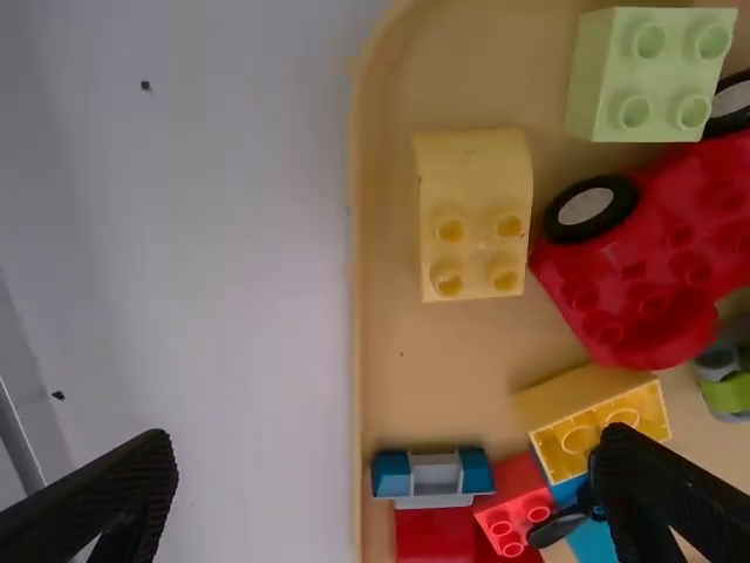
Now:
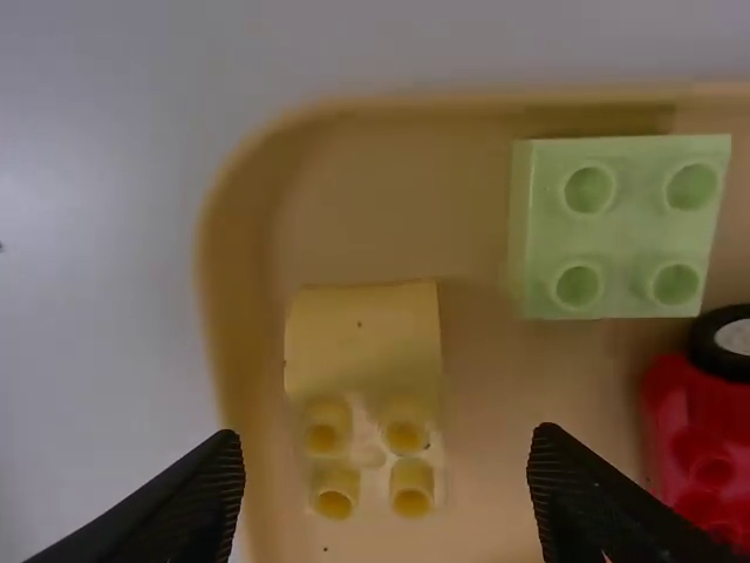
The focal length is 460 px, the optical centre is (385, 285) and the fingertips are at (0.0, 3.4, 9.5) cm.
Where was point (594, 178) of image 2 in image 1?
[652, 34]
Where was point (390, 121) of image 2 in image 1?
out of view
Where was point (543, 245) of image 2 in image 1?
[616, 82]
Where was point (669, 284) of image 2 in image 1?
[691, 113]
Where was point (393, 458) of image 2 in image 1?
[499, 245]
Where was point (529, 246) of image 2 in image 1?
[605, 83]
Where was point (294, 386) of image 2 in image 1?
[427, 194]
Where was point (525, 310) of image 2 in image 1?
[594, 135]
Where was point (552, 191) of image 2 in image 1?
[625, 41]
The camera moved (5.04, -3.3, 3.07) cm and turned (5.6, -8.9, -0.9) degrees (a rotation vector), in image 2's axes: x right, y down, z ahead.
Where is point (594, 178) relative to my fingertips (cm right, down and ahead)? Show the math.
Same point in image 1: (652, 34)
Lens distortion: small
Corrected for the turn = (652, 34) rotated by (-5.6, 8.9, 0.9) degrees = (745, 71)
Parallax in x = 745 - 594 = 151 px
Pixels from centre = 745 - 385 = 360 px
Depth = (focal length · move right - pixels from centre · move ahead) / parallax = (460 · 5.04 - 360 · 3.07) / 151 = (2318.4 - 1105.2) / 151 = 1213.2 / 151 = 8.0 cm
Right of the camera = (x - centre x) · depth / focal length = (594 - 385) · 8.0 / 460 = 3.6 cm
Down from the camera = (y - centre y) · depth / focal length = (178 - 285) · 8.0 / 460 = -1.9 cm
Offset = (right, down, depth) - fingertips = (3.6, -1.9, 8.0) - (0.0, 3.4, 9.5) = (3.6, -5.3, -1.5) cm
Would closing now pinch that exact spot? no
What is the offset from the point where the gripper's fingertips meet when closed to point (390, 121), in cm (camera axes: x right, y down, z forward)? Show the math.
Same point in image 1: out of view, so can't triangulate
Depth ≈ 9.4 cm
Right of the camera = (x - centre x) · depth / focal length = (390 - 385) · 9.4 / 460 = 0.1 cm
Down from the camera = (y - centre y) · depth / focal length = (121 - 285) · 9.4 / 460 = -3.4 cm
Offset = (right, down, depth) - fingertips = (0.1, -3.4, 9.4) - (0.0, 3.4, 9.5) = (0.1, -6.8, -0.1) cm
Would closing now pinch that exact spot? no
